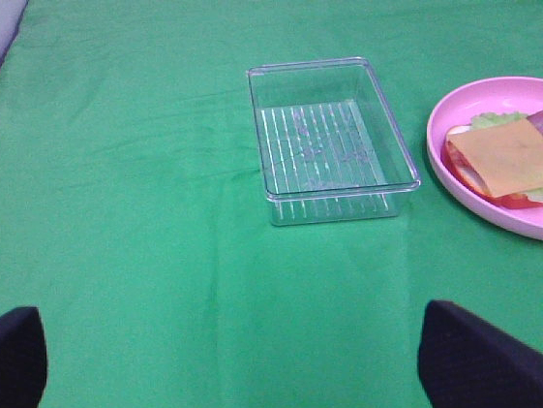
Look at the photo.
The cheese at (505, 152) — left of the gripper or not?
No.
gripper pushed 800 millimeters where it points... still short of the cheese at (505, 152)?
No.
